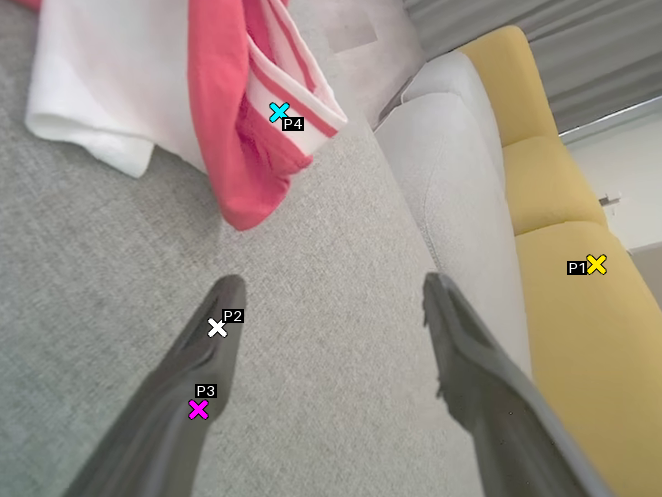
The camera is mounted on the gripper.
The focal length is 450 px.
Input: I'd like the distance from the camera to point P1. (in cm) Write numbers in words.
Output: One hundred thirty-one centimetres.
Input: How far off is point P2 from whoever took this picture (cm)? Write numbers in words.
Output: Nine centimetres.
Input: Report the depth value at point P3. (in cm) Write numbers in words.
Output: Seven centimetres.
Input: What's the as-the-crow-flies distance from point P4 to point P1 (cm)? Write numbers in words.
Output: One hundred forty-one centimetres.
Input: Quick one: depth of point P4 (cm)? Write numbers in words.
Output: Fifteen centimetres.
